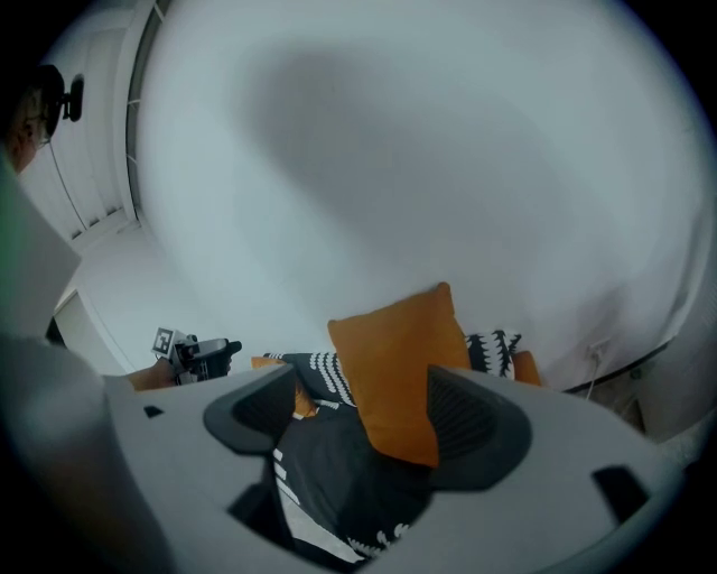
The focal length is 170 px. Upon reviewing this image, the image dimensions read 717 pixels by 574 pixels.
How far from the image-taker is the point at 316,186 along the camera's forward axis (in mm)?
310

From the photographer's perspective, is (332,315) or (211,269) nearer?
(332,315)

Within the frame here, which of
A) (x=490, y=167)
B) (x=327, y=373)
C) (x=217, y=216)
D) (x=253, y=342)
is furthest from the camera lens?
(x=253, y=342)

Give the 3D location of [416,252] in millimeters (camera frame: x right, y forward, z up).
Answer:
(110, 317, 63)

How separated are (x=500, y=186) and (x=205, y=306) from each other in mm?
1814

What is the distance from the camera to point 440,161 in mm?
212

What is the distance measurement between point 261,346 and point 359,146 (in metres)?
1.227

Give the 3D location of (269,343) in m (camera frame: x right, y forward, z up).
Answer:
(-0.549, 0.927, -0.357)

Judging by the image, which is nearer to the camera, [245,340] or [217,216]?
[217,216]

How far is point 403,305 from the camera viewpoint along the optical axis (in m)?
0.361

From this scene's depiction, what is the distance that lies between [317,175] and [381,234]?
174 mm

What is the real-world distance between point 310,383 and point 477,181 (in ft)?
3.316

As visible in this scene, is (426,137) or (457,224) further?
(457,224)

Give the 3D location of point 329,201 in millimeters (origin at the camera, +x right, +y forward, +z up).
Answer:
(-60, 320, 170)

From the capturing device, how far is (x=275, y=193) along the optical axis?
0.351 metres

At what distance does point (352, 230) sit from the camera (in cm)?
34.0

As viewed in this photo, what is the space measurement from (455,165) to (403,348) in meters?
0.350

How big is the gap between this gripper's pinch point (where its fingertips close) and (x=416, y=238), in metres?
0.264

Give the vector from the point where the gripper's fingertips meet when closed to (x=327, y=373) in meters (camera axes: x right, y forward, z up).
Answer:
(-0.136, 0.590, -0.343)

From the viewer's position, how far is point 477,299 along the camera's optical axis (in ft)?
1.046

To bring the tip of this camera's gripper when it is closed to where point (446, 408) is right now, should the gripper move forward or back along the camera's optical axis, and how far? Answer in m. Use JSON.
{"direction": "back", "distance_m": 0.044}

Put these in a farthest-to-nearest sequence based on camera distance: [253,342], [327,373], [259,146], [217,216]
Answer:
[253,342] > [327,373] > [217,216] > [259,146]

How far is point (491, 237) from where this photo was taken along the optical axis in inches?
9.62

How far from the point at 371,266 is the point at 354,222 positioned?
10.2cm

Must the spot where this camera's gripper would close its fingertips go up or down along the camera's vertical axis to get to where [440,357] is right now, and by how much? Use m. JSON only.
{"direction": "down", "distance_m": 0.087}

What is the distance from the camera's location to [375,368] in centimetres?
38.7

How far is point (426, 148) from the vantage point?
208mm
